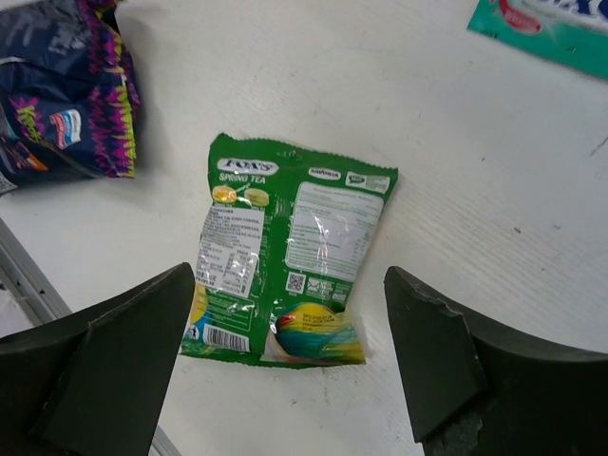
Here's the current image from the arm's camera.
> Which way, and how far, should the hand shift sideways to be centered on the purple candy pack?
a. right by 0.185 meters
b. left by 0.185 meters
b
> Camera distance of the purple candy pack?
a. 0.092 meters
b. 0.136 meters
c. 0.297 meters
d. 0.201 meters
c
> How far is the green snack bag at x=294, y=213 beyond where the jaws currently end, along the gripper axis?
a. 0.135 meters
b. 0.028 meters
c. 0.080 meters
d. 0.047 meters
c
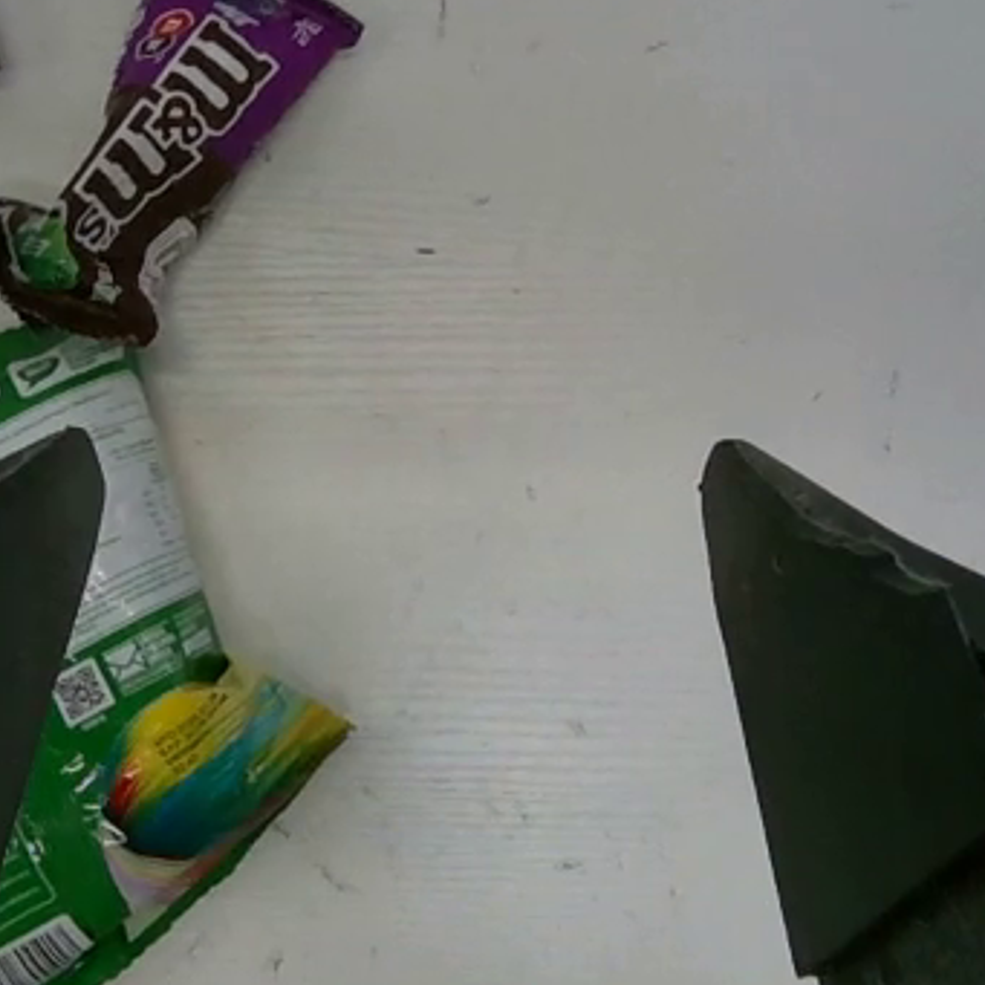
> Which way, and how far, should the hand shift sideways to be centered on the green snack bag at x=171, y=755?
a. right by 0.057 meters
b. left by 0.057 meters
b
> Camera distance of the green snack bag at x=171, y=755?
a. 0.084 meters
b. 0.260 meters
c. 0.147 meters
d. 0.459 meters
b
